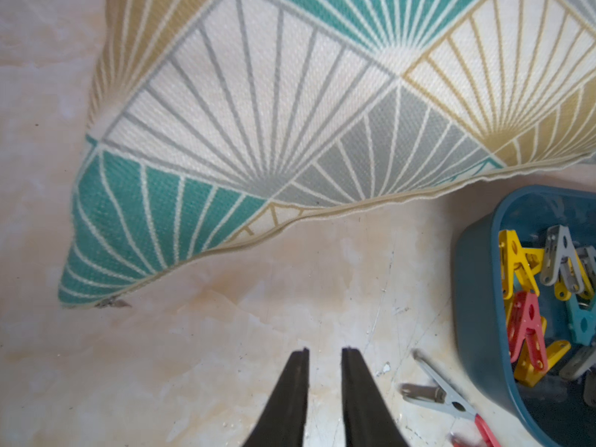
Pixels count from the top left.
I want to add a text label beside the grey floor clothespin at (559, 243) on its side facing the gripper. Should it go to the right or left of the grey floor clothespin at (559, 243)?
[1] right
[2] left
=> 2
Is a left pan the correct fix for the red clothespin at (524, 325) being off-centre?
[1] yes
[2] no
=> 2
